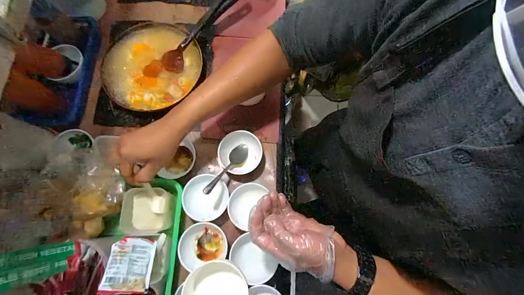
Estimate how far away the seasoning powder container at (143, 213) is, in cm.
47.8
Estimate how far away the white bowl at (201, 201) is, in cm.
50.7
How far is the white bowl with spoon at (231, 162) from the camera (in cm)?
50.3
